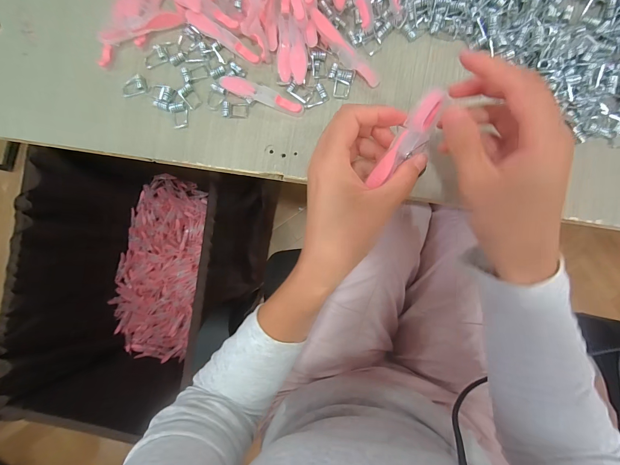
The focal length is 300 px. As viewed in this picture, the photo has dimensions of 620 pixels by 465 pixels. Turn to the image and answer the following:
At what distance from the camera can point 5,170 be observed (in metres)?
1.054

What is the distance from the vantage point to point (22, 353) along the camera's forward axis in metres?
0.701

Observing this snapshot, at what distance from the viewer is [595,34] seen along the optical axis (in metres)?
0.243

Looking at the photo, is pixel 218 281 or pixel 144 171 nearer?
pixel 218 281

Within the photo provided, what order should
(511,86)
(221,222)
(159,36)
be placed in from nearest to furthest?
(511,86), (159,36), (221,222)

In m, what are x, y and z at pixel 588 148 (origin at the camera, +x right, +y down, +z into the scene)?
(0.227, -0.068, 0.243)

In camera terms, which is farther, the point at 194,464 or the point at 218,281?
the point at 218,281

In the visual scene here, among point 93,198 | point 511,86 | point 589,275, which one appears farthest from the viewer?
point 589,275

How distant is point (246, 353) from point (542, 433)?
233 millimetres

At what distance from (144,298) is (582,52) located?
1108 millimetres

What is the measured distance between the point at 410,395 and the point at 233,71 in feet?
1.272

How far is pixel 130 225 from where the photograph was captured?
0.992 metres

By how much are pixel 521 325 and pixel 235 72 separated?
0.302 meters

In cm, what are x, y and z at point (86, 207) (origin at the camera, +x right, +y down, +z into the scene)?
(-62.6, -6.8, 83.2)

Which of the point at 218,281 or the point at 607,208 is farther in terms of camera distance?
the point at 218,281

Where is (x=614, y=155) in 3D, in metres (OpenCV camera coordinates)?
(0.248, -0.062, 0.242)

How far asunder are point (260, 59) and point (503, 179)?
224 mm

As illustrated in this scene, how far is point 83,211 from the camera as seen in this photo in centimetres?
82.3

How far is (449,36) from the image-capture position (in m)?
0.256

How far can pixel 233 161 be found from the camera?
0.896 ft

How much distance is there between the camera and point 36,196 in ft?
2.239

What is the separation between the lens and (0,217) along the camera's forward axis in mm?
1100

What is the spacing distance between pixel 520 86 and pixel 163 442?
12.65 inches
